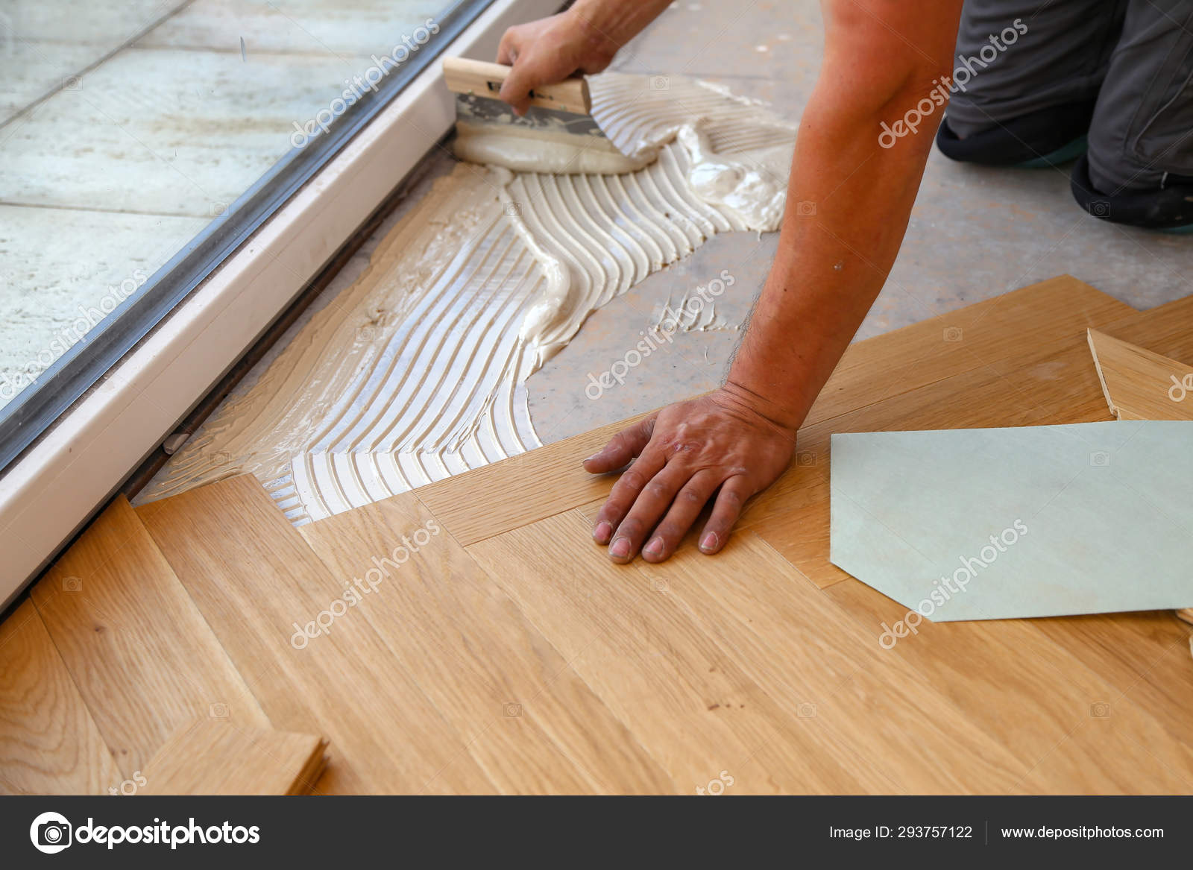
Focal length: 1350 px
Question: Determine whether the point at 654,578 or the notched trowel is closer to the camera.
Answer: the point at 654,578

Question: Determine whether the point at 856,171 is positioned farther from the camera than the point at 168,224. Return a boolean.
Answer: false

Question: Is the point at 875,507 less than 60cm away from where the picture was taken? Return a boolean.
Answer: false

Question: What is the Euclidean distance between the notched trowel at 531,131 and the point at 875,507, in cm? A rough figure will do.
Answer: 68cm

